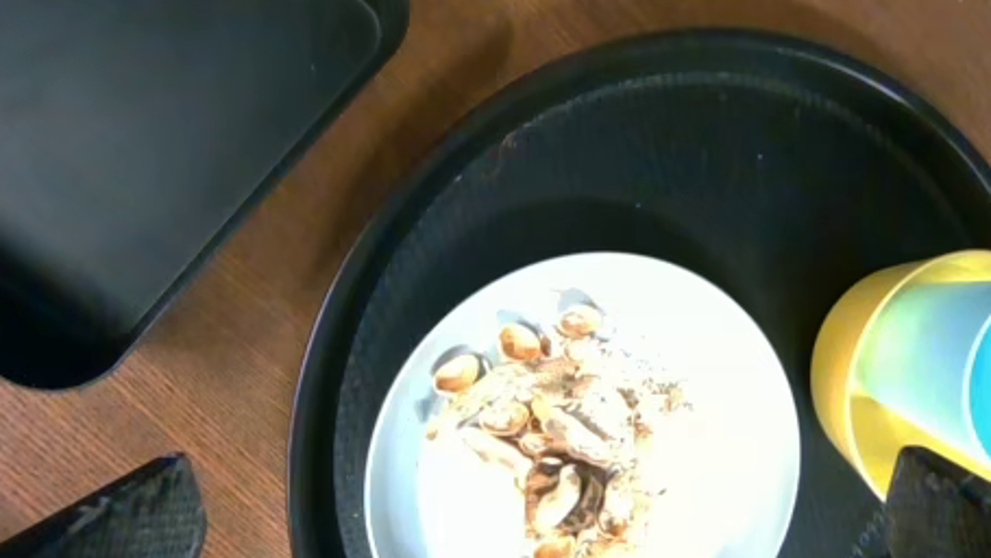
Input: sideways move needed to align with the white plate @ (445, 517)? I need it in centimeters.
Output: Left: 4.4 cm.
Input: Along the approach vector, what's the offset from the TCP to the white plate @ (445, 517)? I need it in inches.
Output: Roughly 5.6 in.
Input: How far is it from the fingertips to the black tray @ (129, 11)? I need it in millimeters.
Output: Roughly 255 mm.
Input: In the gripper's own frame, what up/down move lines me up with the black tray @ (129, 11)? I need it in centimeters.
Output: Up: 3.3 cm.
